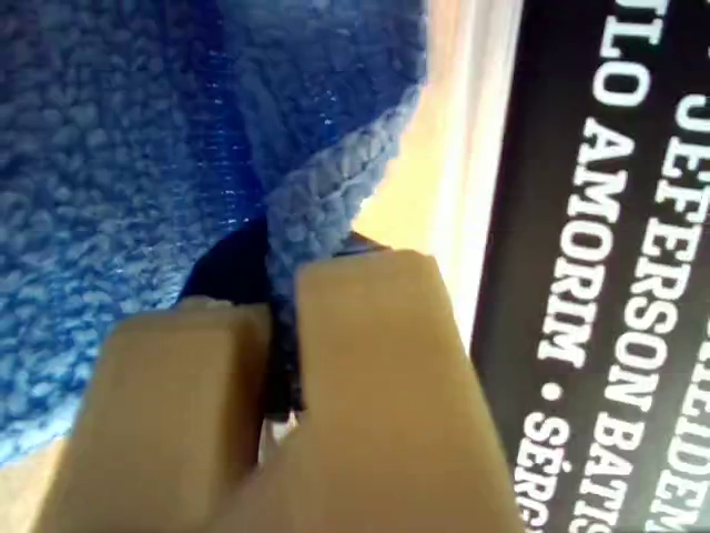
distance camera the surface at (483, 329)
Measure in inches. approximately 15.0 inches
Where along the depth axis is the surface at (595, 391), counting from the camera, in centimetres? approximately 36.5 centimetres
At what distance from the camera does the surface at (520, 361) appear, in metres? approximately 0.378 metres
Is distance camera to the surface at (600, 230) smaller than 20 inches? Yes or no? yes
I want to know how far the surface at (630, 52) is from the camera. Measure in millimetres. approximately 303 millimetres
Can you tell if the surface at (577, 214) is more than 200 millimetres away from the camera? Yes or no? yes
